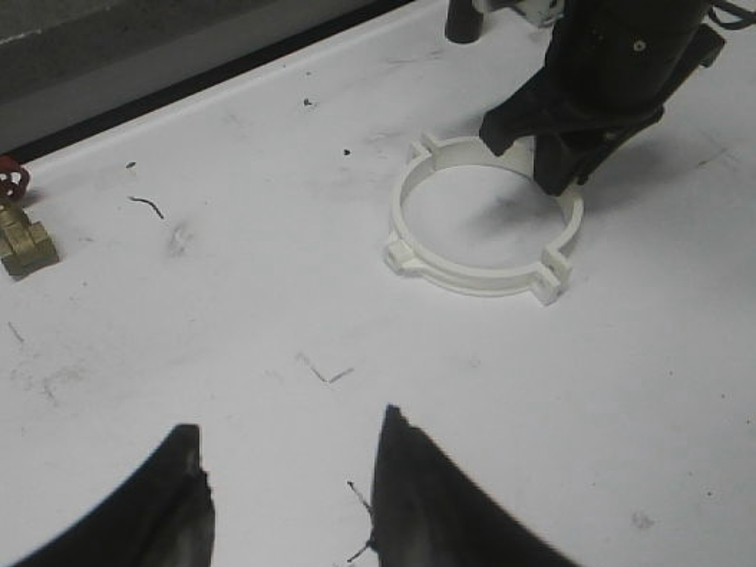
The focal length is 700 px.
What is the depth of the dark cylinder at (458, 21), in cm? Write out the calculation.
True span ≈ 2.9 cm
Edge pixels: (446, 21), (482, 21)
Apparent span = 482 − 446 = 36 px
Distance = focal length × true span / apparent span = 700 × 2.9 / 36 = 56.4 cm
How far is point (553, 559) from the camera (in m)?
0.08
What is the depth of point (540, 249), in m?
0.46
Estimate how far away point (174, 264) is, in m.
0.47
